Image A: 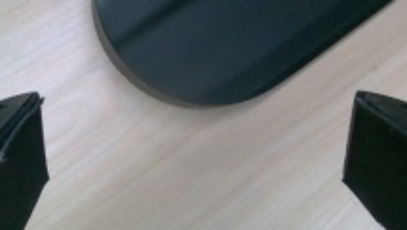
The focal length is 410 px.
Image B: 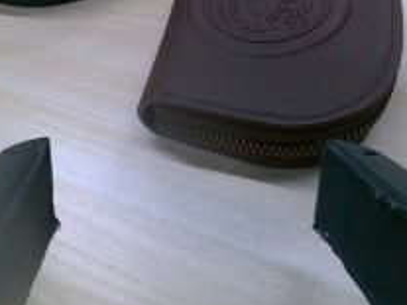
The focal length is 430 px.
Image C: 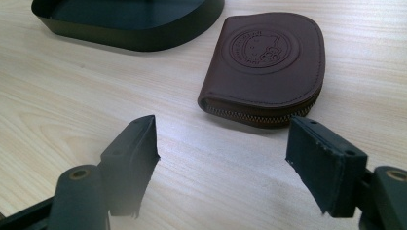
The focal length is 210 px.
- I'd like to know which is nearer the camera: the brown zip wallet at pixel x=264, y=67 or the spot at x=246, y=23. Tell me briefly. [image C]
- The brown zip wallet at pixel x=264, y=67 is closer to the camera.
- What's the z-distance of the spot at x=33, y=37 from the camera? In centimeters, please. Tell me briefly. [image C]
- It's roughly 31.0 cm from the lens.
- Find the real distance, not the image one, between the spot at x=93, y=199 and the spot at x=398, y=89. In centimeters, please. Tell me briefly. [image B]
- The distance is about 12.5 cm.
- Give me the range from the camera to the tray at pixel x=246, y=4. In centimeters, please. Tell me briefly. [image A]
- Close to 30.2 cm.
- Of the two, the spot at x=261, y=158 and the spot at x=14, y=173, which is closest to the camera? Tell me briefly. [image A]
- Looks like the spot at x=14, y=173.
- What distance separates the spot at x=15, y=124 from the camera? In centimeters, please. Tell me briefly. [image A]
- The spot at x=15, y=124 sits about 8.0 cm away.
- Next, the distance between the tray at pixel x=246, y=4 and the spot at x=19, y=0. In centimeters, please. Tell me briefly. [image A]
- Best guess: 15.8 cm.
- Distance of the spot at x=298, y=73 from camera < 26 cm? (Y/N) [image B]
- Y
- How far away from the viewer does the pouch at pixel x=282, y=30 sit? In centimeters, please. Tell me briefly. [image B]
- I'd estimate 15.8 cm.
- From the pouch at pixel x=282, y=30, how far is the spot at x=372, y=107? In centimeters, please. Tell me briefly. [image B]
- About 4.2 cm, straight-line.
